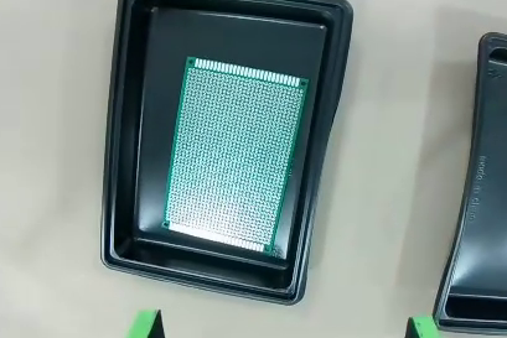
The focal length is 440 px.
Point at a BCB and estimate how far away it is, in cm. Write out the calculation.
Pixel: (234, 156)
Endpoints: (213, 241), (248, 67)
Apparent size = sqrt((248 - 213)**2 + (241 - 67)**2) = 177 px
Actual size ~ 12.0 cm
Distance = focal length * actual size / apparent size = 440 * 12.0 / 177 = 29.8 cm
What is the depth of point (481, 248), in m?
0.284
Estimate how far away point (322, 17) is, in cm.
24.4
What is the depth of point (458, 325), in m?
0.270
